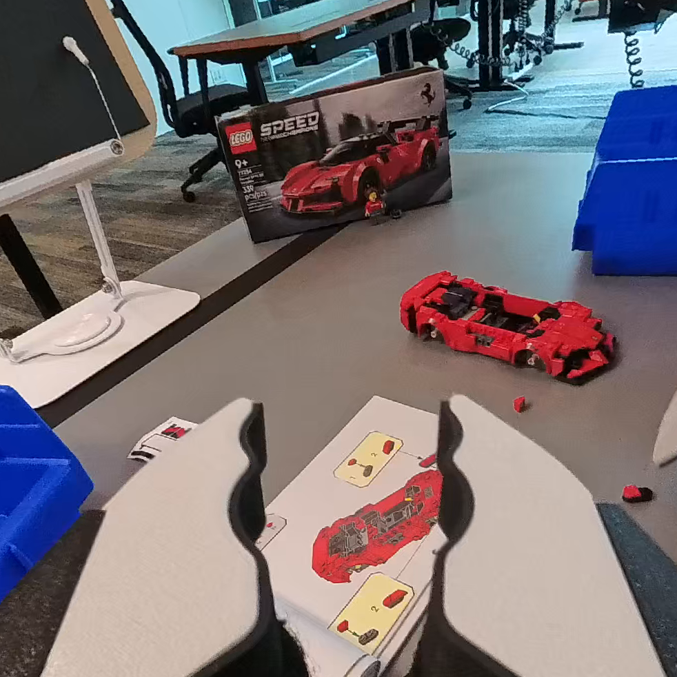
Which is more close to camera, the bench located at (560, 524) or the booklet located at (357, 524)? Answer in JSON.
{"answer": "bench"}
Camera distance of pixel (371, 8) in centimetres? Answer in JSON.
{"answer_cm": 263.8}
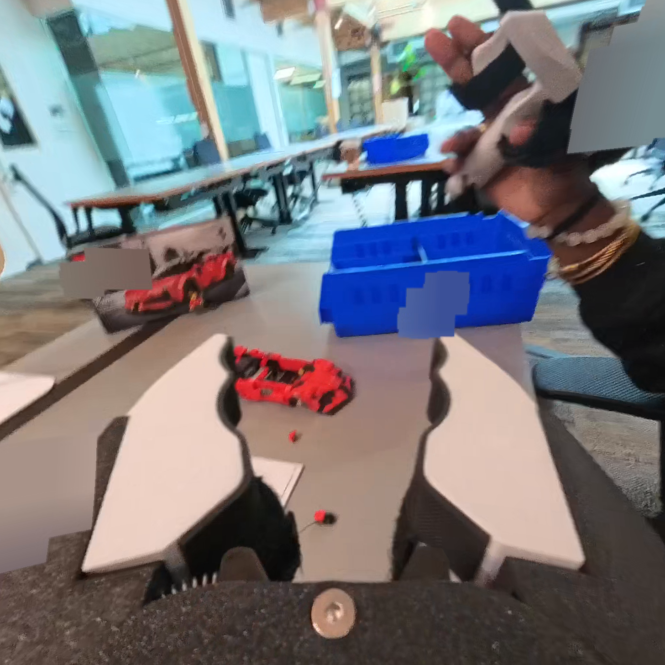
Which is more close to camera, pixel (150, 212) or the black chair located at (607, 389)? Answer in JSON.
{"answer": "black chair located at (607, 389)"}
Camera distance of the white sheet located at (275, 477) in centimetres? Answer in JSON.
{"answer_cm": 31.4}
